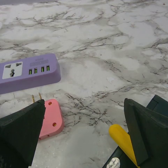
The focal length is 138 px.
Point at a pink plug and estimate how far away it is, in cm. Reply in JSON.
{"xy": [51, 119], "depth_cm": 20.4}
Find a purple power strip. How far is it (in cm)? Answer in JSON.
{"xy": [16, 71], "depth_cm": 24.0}
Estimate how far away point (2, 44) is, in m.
0.330
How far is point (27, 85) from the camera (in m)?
0.249
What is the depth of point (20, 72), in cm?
23.8
